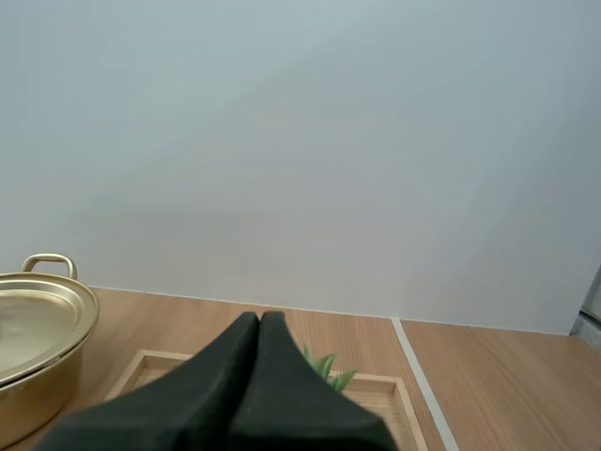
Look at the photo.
Q: In this picture, how far from the camera is the surface at 269,375?
A: Roughly 73 millimetres from the viewpoint.
Q: Estimate how far from the lens the surface at 573,246 is.
A: That's 469 millimetres.
Q: Has the surface at 58,348 got more than 180 millimetres of space between it and the camera?
A: Yes
Q: Check whether the surface at 317,155 lies at a greater depth than the pot at 38,324.
A: Yes
Q: Determine whether the surface at 508,303 is positioned at a distance of less than 300 millimetres from the camera.
A: No
Q: Distance of the pot at 38,324 relative to the surface at 508,303?
A: Roughly 544 millimetres.
Q: How far back from the lens is the surface at 462,381?
A: I'd estimate 399 millimetres.
